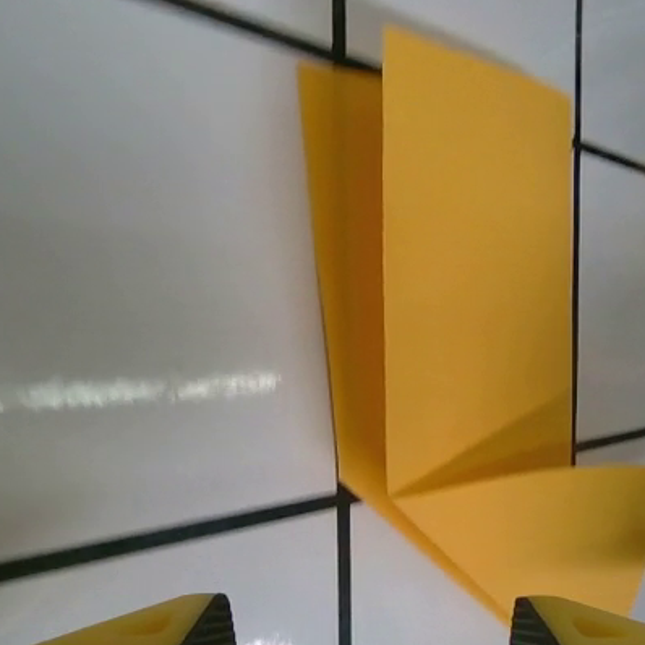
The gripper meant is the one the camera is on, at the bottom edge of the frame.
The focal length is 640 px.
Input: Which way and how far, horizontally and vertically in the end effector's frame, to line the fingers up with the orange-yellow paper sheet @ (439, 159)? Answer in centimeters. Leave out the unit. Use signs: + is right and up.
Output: [1.7, 5.3]
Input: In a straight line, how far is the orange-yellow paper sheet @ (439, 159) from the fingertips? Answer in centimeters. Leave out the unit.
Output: 11.2
